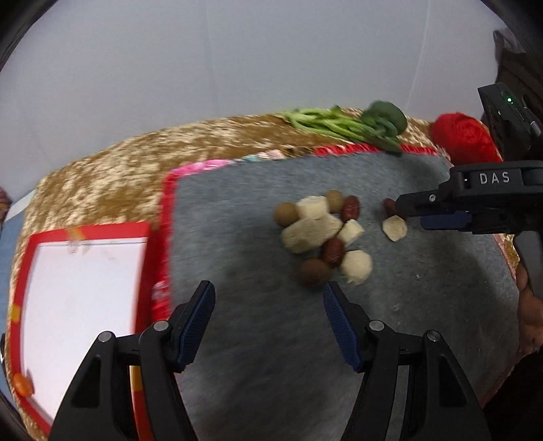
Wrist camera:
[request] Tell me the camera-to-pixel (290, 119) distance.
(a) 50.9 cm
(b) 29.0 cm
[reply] b
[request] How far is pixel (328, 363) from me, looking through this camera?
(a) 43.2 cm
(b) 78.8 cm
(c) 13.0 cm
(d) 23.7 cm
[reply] c
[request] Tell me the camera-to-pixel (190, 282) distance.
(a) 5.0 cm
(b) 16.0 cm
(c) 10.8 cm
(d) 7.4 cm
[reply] b
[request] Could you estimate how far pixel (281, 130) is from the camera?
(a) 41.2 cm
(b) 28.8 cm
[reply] b
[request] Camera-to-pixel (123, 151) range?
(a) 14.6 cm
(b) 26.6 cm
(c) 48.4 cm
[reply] b
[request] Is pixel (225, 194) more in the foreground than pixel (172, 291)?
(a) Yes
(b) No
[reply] b
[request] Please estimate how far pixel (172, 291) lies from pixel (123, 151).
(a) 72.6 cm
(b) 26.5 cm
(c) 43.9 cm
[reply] b
